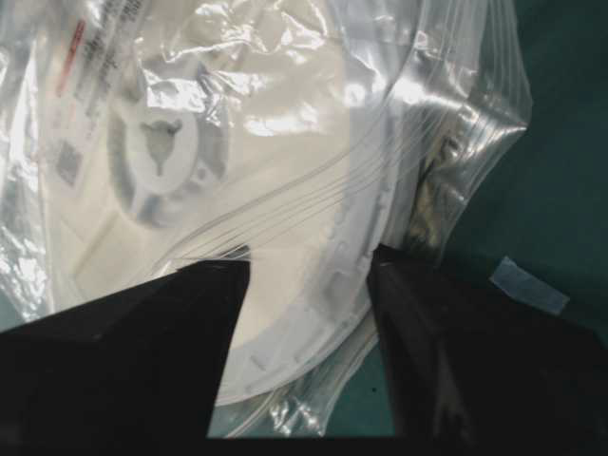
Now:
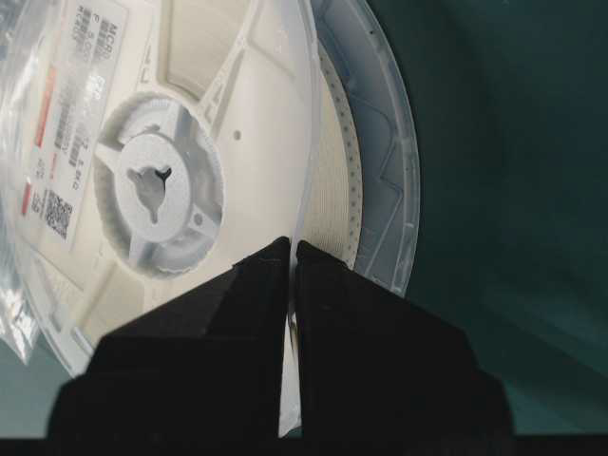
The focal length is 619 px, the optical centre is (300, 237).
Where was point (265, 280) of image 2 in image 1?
on the gripper
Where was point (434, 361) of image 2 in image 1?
on the gripper
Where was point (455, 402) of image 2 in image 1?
on the gripper
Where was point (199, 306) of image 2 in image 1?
on the gripper
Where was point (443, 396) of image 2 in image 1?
on the gripper
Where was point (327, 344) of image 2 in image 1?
on the gripper
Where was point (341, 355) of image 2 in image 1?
on the gripper
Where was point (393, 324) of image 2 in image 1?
on the gripper
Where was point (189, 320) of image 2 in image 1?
on the gripper
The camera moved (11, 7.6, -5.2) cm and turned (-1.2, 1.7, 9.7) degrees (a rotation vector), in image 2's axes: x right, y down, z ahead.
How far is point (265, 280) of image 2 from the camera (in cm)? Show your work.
In image 1: it moves with the camera, so can't triangulate
Estimated depth ≈ 11.4 cm
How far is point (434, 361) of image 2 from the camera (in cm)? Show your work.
In image 1: it moves with the camera, so can't triangulate
Estimated depth ≈ 8.0 cm
